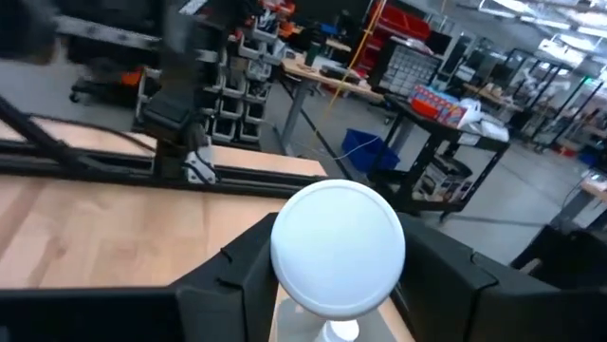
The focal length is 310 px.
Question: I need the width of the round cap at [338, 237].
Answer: Looks like 1.4 inches.

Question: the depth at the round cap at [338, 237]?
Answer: Around 3.1 inches.

